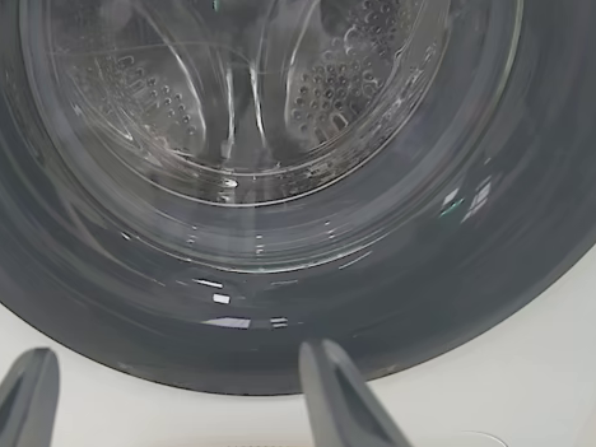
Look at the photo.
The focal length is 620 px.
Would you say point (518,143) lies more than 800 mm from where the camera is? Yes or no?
no
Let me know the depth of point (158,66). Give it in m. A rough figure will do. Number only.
0.44
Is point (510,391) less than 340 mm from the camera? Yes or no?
no
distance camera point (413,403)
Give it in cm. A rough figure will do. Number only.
54
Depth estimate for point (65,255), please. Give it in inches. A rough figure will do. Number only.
16
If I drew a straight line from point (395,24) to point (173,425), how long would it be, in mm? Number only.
350
